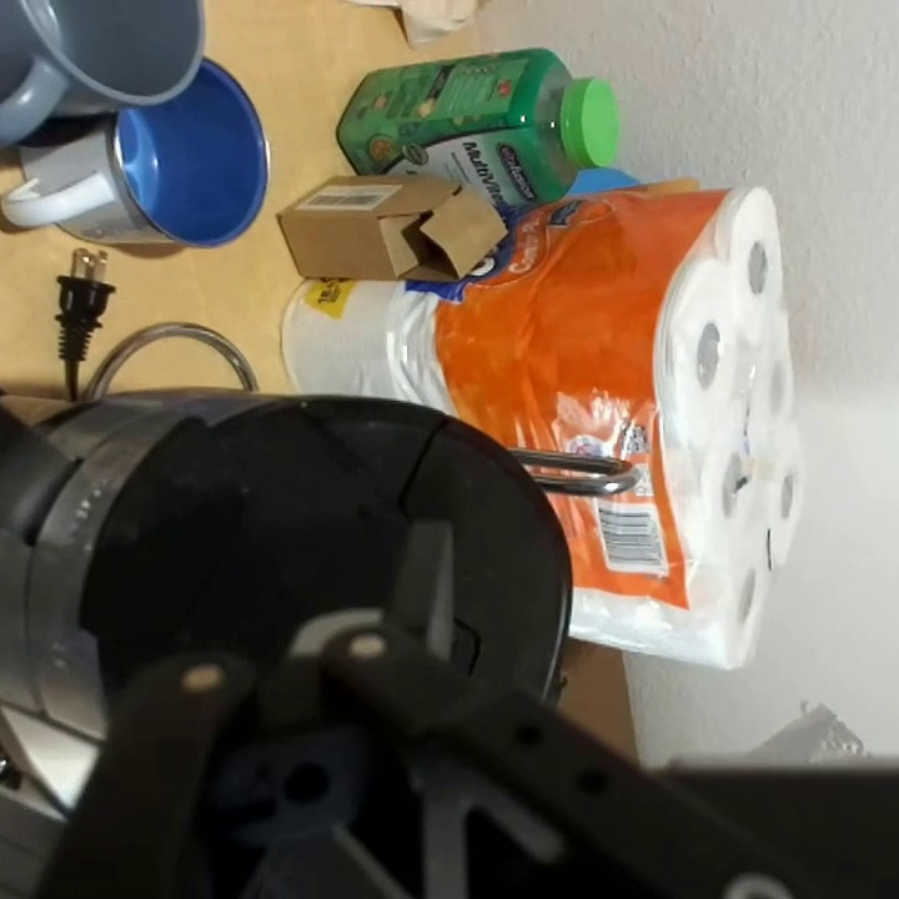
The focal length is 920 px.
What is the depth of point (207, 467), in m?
0.208
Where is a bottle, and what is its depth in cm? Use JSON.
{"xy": [492, 122], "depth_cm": 60.6}
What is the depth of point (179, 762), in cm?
9.3
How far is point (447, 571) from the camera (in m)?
0.143
